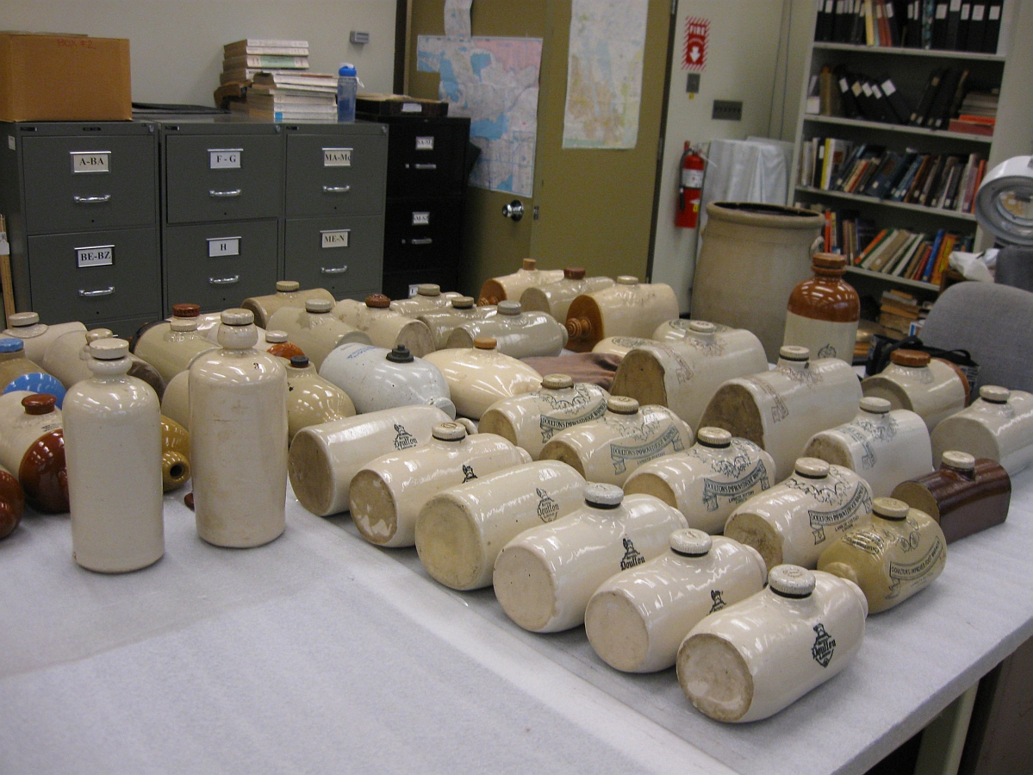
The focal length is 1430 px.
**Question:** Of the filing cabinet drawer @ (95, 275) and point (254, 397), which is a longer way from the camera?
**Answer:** The filing cabinet drawer @ (95, 275)

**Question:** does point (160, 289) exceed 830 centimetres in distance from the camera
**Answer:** Nope

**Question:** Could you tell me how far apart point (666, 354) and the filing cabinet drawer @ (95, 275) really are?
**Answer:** About 211.8 centimetres

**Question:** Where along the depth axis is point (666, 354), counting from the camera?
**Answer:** About 324.0 centimetres

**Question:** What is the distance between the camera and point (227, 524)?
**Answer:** About 279.9 centimetres

